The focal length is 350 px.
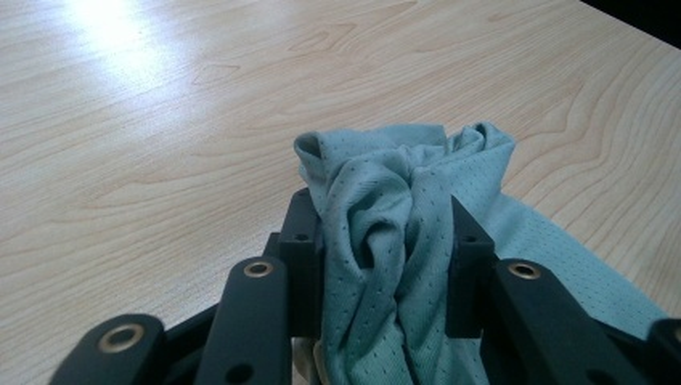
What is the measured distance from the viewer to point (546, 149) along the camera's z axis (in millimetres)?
209

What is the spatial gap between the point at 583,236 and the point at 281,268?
0.559 feet

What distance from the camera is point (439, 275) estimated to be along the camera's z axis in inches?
3.23

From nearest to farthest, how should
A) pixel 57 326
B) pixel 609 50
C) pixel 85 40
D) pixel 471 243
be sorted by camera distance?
1. pixel 471 243
2. pixel 57 326
3. pixel 85 40
4. pixel 609 50

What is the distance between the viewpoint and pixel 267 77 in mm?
219

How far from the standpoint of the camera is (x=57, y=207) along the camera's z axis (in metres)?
0.153

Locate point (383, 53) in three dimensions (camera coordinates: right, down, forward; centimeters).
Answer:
(3.0, -9.9, 24.7)

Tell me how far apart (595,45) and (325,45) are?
22.6cm

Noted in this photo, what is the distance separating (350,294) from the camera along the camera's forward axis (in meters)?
0.081

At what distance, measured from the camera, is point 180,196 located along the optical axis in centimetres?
16.3

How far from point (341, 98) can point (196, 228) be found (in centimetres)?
11.5

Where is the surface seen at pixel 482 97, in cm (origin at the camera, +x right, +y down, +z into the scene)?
(9.4, -6.4, 23.1)

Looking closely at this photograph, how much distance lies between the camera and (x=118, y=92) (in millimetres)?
198

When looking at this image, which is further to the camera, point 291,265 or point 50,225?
point 50,225

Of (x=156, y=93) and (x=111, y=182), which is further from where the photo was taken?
(x=156, y=93)

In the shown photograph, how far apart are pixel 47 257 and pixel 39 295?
16 millimetres

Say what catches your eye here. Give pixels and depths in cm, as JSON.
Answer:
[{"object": "garment", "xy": [394, 217], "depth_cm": 8.3}]

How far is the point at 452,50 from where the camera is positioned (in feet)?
0.851
